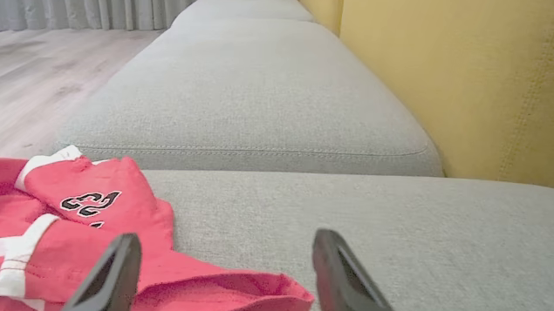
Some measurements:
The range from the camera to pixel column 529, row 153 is 53.9 cm.
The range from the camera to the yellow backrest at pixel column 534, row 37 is 51.0 cm.
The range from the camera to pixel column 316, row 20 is 179.9 cm.
